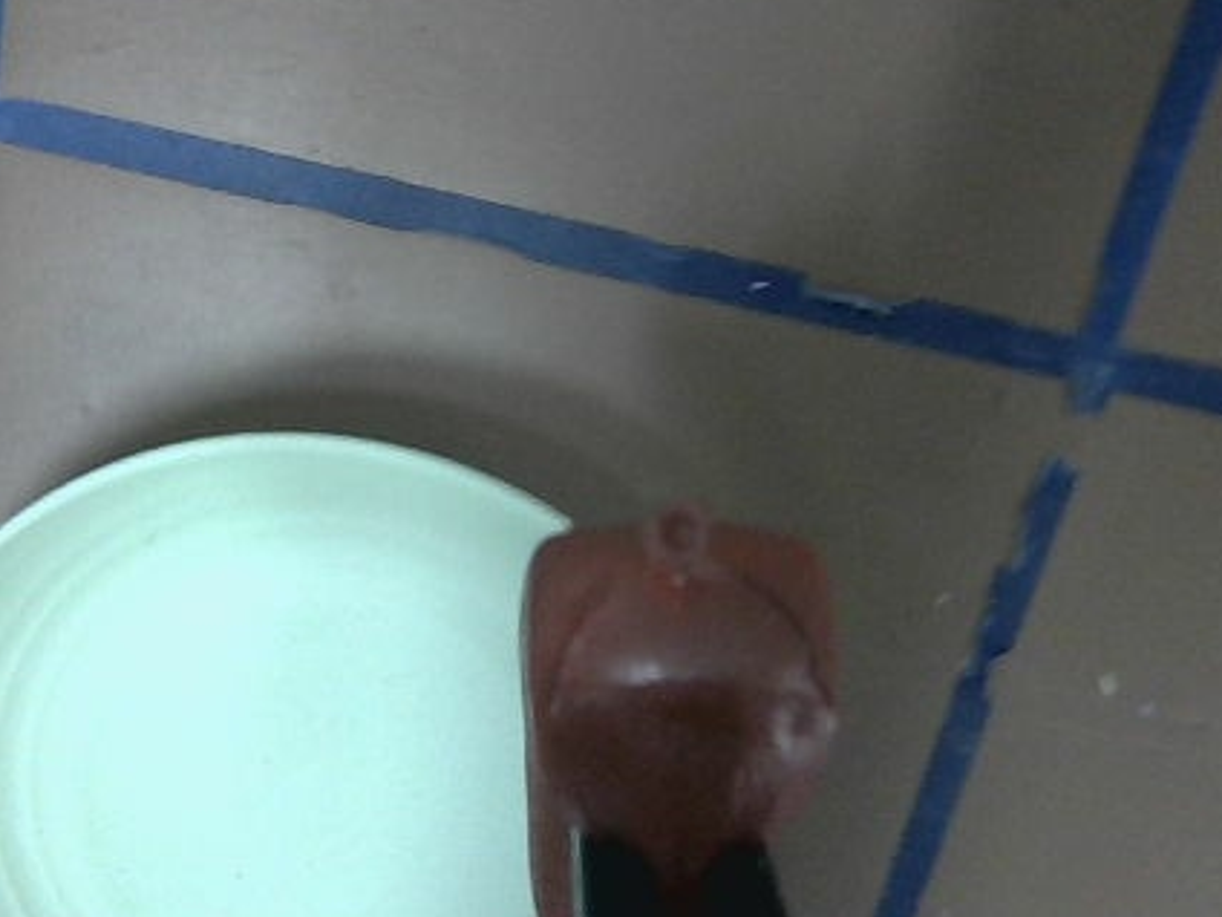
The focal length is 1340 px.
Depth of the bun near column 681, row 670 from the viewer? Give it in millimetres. 139 mm
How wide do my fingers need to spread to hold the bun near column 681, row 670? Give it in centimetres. 3.3 cm
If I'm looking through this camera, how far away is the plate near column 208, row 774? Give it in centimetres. 31.2 cm
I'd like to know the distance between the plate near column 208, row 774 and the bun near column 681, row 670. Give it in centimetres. 20.6 cm
